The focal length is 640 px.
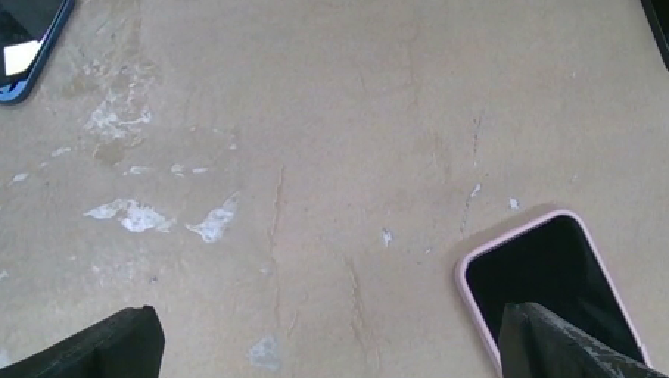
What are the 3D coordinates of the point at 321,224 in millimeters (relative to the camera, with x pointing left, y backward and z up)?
(6, -324, -18)

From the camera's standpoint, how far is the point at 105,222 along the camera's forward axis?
31.5 centimetres

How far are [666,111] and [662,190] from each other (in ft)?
0.149

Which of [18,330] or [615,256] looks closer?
[18,330]

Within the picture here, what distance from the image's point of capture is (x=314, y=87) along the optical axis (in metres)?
0.332

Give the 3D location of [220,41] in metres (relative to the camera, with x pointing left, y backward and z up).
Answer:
(0.058, -0.330, 0.075)

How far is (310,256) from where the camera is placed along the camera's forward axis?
322 mm

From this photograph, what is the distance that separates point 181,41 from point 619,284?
0.265 metres

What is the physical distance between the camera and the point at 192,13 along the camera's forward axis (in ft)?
1.084

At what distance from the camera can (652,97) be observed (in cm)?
34.8

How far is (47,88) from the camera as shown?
32.0 centimetres

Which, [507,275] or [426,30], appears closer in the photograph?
[507,275]

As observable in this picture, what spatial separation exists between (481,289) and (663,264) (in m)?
0.110

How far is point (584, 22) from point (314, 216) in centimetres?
18.6

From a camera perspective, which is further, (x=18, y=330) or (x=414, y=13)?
(x=414, y=13)

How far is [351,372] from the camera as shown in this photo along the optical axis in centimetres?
31.7

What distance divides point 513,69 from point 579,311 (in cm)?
13.4

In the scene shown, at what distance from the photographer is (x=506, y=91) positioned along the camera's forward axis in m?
0.341

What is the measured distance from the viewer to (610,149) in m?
0.343

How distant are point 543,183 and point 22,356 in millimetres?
276

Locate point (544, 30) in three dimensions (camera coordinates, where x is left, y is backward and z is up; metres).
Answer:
(-0.116, -0.347, 0.088)
